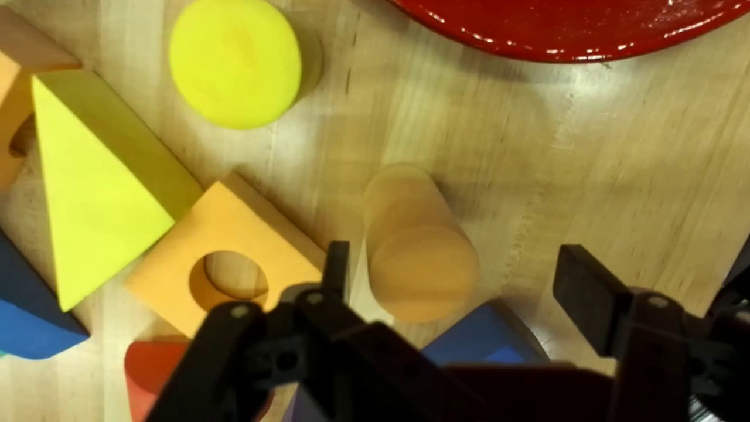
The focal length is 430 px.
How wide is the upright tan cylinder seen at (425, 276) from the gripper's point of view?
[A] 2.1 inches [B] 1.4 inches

B

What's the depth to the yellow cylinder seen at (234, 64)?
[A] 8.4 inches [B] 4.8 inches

B

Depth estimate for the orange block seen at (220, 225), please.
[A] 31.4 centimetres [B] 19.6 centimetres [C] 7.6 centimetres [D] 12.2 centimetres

B

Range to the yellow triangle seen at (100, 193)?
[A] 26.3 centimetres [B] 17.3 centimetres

B

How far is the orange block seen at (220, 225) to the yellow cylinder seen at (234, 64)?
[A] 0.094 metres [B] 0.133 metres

A

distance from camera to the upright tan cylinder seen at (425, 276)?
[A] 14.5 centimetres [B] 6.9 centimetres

A

